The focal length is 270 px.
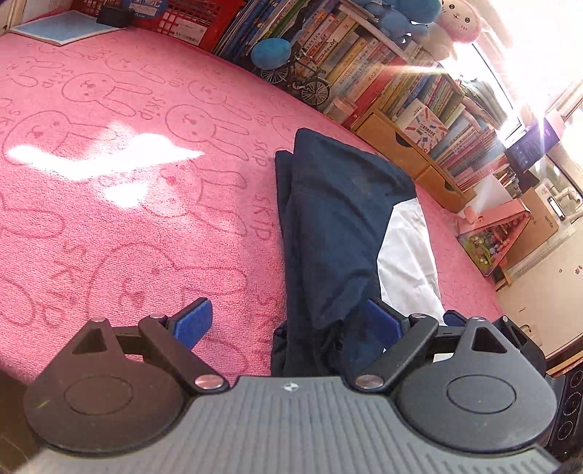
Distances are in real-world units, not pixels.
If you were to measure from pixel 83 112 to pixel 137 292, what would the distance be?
0.605ft

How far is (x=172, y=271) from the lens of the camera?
15.9 centimetres

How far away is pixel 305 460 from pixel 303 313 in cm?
14.6

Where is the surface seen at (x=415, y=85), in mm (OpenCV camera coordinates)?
(323, -389, 572)

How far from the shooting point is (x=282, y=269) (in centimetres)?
21.6

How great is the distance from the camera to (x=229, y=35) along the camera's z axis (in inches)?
16.05

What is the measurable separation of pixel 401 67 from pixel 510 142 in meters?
0.544

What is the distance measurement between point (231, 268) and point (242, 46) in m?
0.466

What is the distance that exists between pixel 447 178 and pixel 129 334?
844 mm

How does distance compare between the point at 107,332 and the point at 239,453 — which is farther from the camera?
the point at 107,332

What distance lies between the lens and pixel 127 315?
4.94 inches

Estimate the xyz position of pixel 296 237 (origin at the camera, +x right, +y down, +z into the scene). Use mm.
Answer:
(5, 1, 220)

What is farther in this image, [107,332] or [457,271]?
[457,271]

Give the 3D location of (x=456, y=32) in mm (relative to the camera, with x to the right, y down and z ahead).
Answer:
(428, -526, 449)

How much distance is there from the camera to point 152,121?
22.6 centimetres

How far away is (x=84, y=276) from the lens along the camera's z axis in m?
0.120

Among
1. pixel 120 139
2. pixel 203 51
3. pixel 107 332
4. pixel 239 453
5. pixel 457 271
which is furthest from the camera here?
pixel 457 271

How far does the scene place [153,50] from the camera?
0.320 meters

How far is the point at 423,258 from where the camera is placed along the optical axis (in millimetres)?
308

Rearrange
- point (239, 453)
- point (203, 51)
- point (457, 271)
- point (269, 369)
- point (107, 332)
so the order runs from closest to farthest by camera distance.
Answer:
point (239, 453) < point (107, 332) < point (269, 369) < point (203, 51) < point (457, 271)

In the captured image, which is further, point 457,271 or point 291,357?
point 457,271

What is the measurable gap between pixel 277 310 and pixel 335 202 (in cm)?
10.3

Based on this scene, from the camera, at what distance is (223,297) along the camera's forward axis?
171 millimetres
